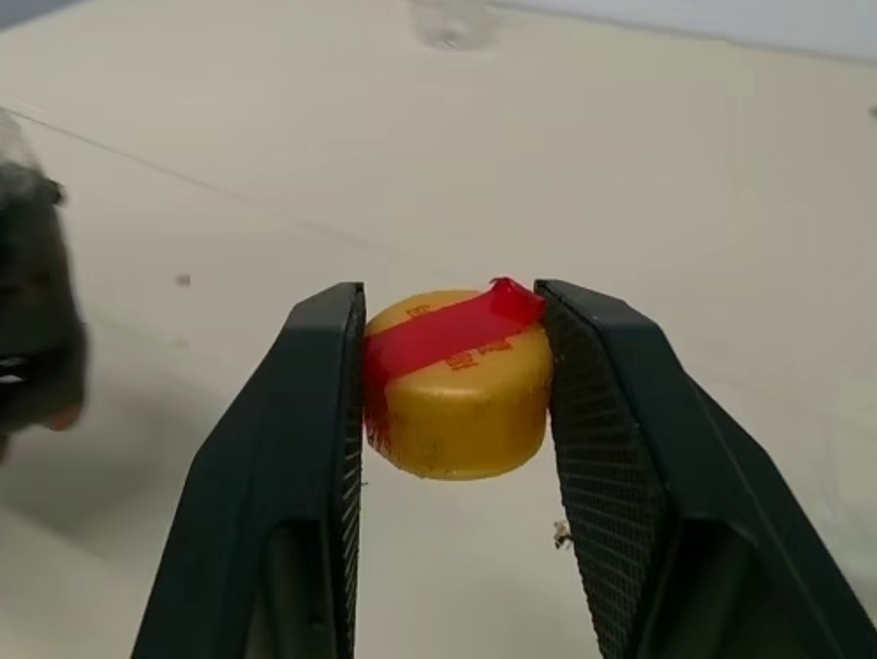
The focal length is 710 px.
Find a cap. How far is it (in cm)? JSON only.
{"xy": [458, 383], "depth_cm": 8.2}
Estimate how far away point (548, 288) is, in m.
0.095
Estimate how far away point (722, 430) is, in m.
0.068
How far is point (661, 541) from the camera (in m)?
0.061
